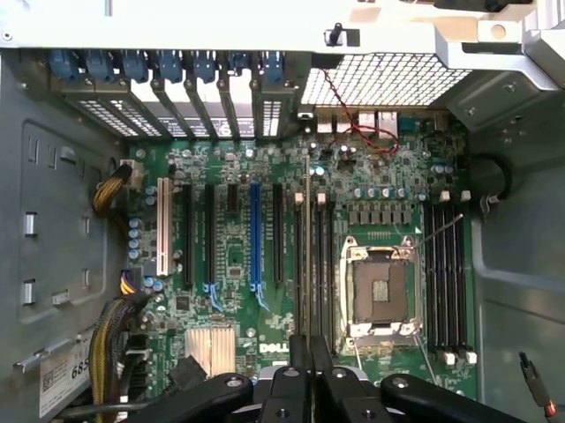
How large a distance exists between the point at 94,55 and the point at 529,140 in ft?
1.005

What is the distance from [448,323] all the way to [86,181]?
0.339 metres

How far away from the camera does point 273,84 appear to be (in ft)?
0.719

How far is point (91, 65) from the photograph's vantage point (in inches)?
7.88

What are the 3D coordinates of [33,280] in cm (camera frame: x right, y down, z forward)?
(-14.4, 3.8, 19.9)

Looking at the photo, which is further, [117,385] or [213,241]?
[213,241]

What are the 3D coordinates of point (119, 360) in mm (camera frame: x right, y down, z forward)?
(-143, 128, 303)

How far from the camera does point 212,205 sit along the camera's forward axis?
316 millimetres

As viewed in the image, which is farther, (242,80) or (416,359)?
(416,359)

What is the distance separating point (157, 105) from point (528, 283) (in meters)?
0.313

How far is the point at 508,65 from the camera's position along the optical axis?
0.203 metres

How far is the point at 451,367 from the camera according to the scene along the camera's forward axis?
1.082 feet

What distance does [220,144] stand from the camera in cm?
32.9

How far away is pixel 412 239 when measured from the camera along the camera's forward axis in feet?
1.096

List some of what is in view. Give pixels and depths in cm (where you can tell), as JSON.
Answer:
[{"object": "ram", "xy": [306, 256]}, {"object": "socket", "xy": [382, 292], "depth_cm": 32.8}]

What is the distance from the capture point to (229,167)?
328mm

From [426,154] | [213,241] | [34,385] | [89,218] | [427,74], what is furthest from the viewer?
[426,154]

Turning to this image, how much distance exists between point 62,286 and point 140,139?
0.153 metres
